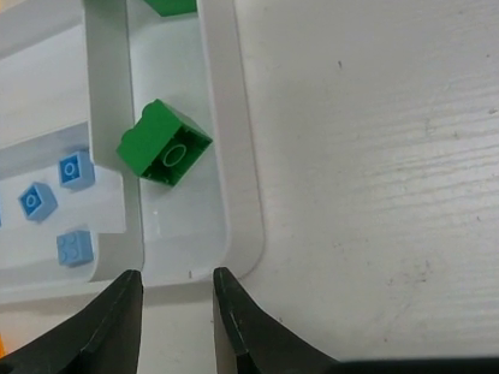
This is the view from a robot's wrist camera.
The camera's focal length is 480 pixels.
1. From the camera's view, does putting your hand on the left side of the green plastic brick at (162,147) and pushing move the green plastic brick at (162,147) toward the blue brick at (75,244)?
No
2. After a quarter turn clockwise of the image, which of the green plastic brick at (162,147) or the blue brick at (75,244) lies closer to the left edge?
The blue brick
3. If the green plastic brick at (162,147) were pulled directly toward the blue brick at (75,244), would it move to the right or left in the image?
Left
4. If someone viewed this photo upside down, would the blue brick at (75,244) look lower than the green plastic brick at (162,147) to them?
No
